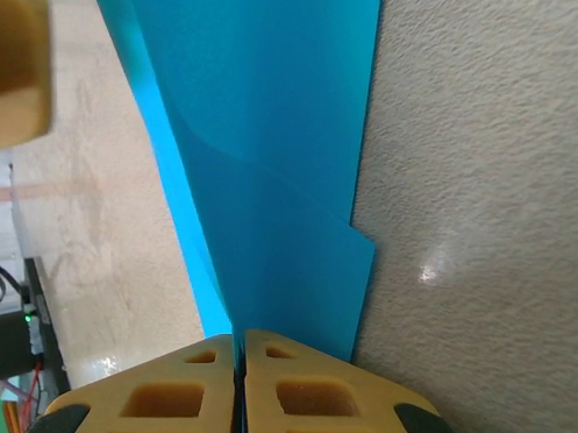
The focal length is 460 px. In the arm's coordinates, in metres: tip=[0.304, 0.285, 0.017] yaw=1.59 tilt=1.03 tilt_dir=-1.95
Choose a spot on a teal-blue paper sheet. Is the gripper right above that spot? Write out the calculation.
Teal-blue paper sheet: at (238, 12)
Spot straight below the gripper: (285, 339)
Offset right in the image: about 0.008 m, after correcting for the viewing angle (in raw pixels, the point is left of the landing spot)
Offset up in the image: about 0.065 m
Image right, in the arm's axes = (cos(yaw), sin(yaw)) = (cos(1.59), sin(1.59)) = (-0.019, 1.000)
Image up, in the arm's axes = (-sin(yaw), cos(yaw)) = (-1.000, -0.019)
Move = offset right * image right + offset up * image up = 0.008 * (-0.019, 1.000) + 0.065 * (-1.000, -0.019) = (-0.065, 0.007) m
Goal = tip + move = (0.304, 0.285) + (-0.065, 0.007) = (0.239, 0.292) m
Distance to move = sqrt((-0.065)^2 + 0.007^2) = 0.065 m
Lined up (within 0.02 m)? 0.065 >= 0.02, so no
